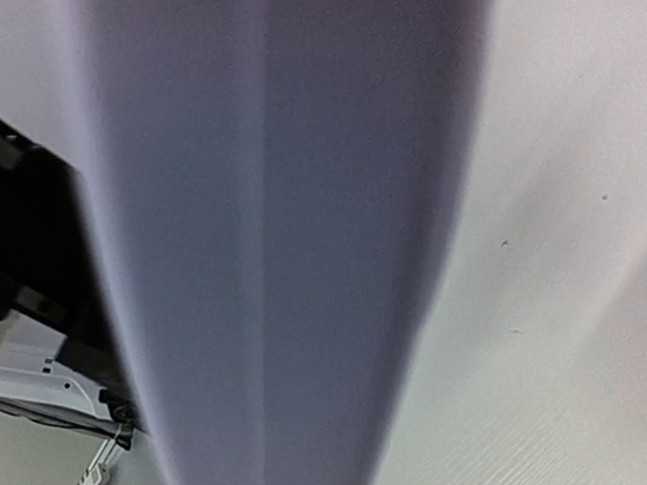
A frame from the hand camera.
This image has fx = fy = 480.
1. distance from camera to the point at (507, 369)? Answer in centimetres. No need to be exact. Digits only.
31
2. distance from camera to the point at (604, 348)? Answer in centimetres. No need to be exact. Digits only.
26
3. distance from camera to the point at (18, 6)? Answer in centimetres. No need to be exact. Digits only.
39
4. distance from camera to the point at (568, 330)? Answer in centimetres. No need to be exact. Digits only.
29
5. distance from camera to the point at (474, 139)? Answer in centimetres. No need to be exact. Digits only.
43
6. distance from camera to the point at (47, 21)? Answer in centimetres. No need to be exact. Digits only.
41
